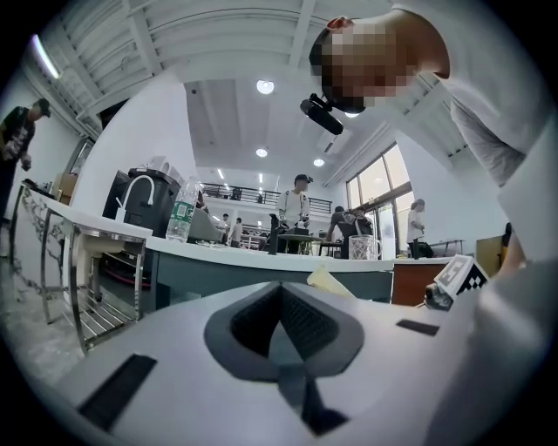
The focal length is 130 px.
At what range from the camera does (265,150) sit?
553.2 centimetres

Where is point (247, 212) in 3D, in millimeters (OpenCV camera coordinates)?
(-1502, -445, 6079)

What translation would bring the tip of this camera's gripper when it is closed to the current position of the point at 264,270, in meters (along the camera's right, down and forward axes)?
(-0.040, 0.054, 0.167)

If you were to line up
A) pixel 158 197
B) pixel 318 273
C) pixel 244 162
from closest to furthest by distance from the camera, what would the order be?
pixel 318 273
pixel 158 197
pixel 244 162

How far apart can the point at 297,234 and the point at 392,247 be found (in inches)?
171.85

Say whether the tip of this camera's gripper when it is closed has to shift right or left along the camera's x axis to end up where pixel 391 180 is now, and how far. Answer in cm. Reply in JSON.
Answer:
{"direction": "right", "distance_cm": 398.2}

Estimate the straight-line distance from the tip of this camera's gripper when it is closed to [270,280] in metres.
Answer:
0.184

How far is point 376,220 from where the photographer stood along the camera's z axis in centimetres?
444.8

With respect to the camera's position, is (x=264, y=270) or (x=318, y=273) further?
(x=264, y=270)

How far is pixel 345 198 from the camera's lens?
613.8 cm

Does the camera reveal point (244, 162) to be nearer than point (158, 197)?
No

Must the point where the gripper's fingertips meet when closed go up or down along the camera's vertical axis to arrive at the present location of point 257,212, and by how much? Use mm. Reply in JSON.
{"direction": "up", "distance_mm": 498}

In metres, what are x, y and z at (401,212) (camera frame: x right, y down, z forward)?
(4.016, -0.281, 3.393)

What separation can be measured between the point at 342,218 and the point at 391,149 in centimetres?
436.0

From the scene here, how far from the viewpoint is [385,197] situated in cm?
391.8

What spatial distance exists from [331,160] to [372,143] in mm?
2079

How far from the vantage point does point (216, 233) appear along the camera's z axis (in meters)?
1.193

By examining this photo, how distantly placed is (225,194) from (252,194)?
53.87 inches

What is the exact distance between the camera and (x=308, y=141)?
5114 mm

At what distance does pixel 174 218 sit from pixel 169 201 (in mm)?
1051

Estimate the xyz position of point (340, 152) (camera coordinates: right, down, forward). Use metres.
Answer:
(2.783, -3.124, 5.257)

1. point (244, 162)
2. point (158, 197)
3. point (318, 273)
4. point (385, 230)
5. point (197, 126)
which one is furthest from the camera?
point (244, 162)

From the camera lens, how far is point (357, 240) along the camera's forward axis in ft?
1.346

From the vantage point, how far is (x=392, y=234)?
3.621 m

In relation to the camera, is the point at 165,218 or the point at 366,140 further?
the point at 366,140

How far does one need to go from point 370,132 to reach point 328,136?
1660 mm

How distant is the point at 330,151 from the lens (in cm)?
520.1
